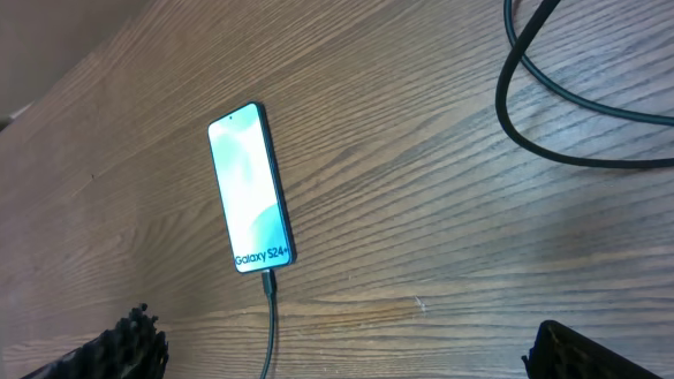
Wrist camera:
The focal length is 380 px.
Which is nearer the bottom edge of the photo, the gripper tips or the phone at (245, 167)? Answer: The gripper tips are closer to the bottom edge than the phone at (245, 167).
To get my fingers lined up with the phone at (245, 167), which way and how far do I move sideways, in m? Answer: Best guess: 0.107 metres left.
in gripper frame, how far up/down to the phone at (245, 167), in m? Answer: Move the gripper 0.050 metres down.
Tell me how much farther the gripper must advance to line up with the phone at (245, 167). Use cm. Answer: Close to 27.2 centimetres.
